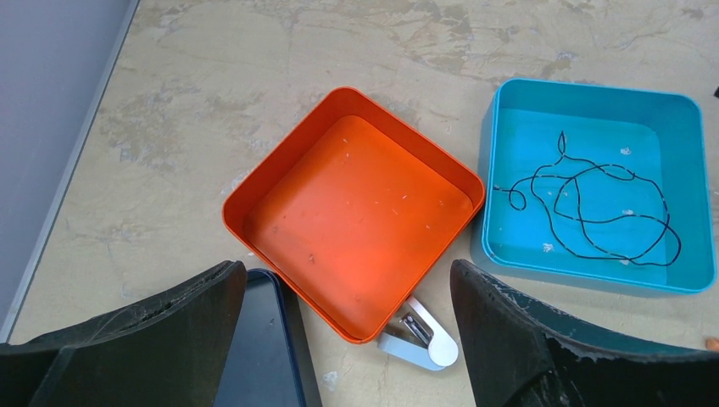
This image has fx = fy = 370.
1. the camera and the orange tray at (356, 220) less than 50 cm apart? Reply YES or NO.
YES.
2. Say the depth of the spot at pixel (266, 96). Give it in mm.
435 mm.
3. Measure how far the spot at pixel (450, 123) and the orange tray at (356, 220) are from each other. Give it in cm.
15.2 cm.
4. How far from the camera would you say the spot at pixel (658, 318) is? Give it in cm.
33.5 cm.
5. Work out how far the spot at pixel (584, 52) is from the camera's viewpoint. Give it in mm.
420 mm.
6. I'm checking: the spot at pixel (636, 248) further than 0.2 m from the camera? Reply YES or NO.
YES.
